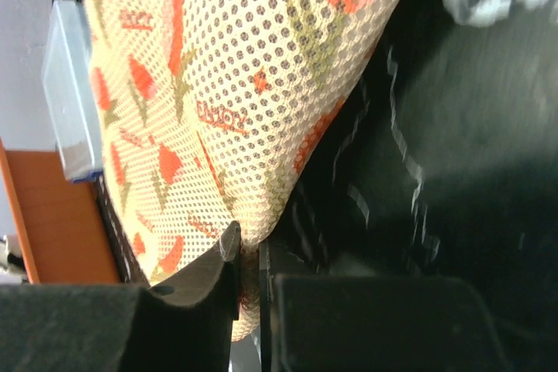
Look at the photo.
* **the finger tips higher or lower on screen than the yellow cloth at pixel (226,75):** Lower.
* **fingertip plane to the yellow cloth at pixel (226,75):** 5 mm.
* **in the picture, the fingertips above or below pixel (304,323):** Above.
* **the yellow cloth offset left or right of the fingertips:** Left 4 mm.
